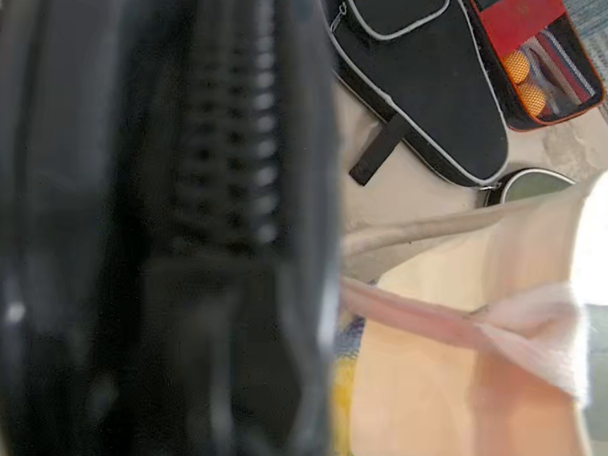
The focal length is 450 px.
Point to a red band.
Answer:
[521,8]

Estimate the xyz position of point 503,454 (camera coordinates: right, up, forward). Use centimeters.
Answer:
(5.6, -6.3, 16.1)

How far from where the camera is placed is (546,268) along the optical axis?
181 millimetres

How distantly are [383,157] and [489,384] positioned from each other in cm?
34.1

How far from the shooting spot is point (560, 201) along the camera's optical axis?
0.657 ft

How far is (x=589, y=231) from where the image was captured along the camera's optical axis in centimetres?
18.6

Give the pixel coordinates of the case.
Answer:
[153, 224]

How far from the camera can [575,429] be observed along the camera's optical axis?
150mm

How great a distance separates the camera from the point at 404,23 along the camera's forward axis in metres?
0.511

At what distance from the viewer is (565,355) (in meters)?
0.154

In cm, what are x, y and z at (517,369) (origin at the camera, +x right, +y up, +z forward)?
(6.2, -4.0, 16.4)

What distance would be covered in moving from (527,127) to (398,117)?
0.204 metres

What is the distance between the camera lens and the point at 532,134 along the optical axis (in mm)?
641

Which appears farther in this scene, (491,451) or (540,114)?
(540,114)

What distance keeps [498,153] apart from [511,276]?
39.2 centimetres

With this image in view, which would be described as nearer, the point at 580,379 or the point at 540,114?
the point at 580,379

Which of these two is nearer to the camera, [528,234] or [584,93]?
[528,234]

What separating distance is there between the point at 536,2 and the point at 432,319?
24.20 inches

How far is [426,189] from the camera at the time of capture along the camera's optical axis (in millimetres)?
526
